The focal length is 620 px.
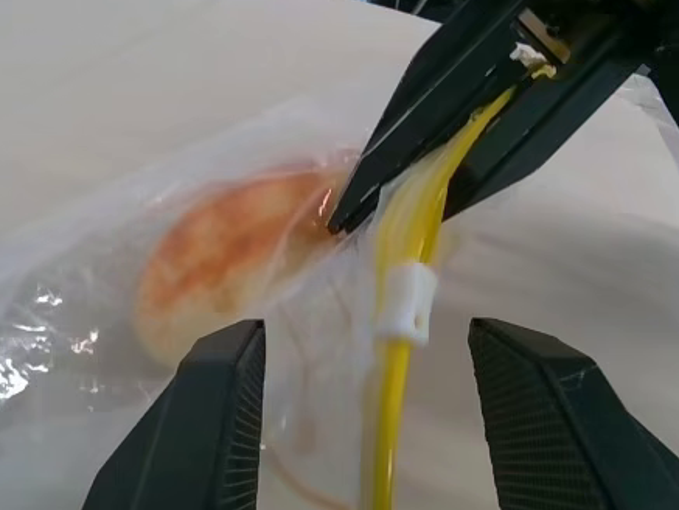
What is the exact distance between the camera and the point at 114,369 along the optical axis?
0.171 m

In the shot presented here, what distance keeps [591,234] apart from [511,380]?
25.5 centimetres

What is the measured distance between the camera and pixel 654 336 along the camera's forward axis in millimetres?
255

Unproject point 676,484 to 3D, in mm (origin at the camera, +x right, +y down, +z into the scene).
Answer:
(35, 24, 63)

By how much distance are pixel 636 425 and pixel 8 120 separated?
11.07 inches

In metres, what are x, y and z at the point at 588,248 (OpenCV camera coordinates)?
(0.121, -0.003, 0.303)

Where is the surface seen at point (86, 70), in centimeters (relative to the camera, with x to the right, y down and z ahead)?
(-13.7, -10.0, 33.0)

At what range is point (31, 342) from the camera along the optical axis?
170 millimetres

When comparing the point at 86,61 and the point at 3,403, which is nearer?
the point at 3,403

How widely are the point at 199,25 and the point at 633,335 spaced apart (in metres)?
0.340

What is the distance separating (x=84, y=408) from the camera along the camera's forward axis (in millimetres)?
160

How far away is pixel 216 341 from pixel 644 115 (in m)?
0.490

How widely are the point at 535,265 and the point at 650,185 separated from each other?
6.22 inches

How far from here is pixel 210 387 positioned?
0.073 meters

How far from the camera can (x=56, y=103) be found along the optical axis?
29.1cm

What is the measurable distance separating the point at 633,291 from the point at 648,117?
26.4cm

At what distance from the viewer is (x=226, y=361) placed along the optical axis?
0.256ft

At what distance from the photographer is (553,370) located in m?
0.077

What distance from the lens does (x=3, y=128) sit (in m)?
0.263
